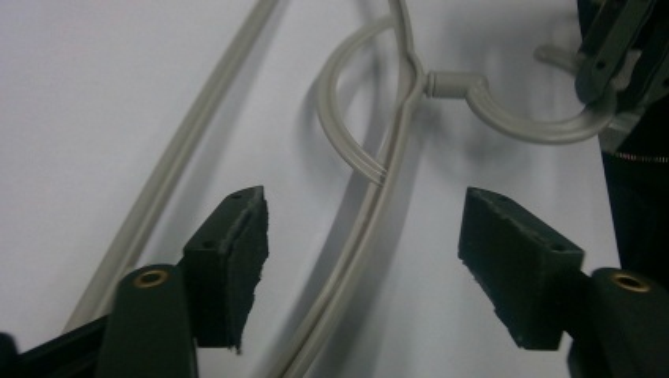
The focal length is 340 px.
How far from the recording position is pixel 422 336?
13.4cm

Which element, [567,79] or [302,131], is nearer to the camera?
[302,131]

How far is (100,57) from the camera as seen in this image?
19.6 centimetres

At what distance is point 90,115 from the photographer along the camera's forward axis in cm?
17.4

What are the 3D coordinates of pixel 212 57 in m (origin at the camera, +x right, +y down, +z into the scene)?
(-0.074, -0.080, 0.205)

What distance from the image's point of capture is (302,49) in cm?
21.7

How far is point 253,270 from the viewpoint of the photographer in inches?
3.31

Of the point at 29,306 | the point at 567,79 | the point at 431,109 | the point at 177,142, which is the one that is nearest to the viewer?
the point at 29,306

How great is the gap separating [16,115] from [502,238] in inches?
8.75

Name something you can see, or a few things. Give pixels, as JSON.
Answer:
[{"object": "hanger", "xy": [395, 148]}]

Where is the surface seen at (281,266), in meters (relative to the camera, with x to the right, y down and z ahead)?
(-0.022, 0.032, 0.143)

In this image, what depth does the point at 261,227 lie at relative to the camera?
90 mm

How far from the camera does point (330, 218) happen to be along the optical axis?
158 mm

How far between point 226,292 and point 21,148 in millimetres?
162

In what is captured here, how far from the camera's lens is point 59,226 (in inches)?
5.61

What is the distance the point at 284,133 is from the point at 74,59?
0.427ft

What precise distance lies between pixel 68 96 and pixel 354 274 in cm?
17.4

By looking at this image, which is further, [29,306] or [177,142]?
[177,142]
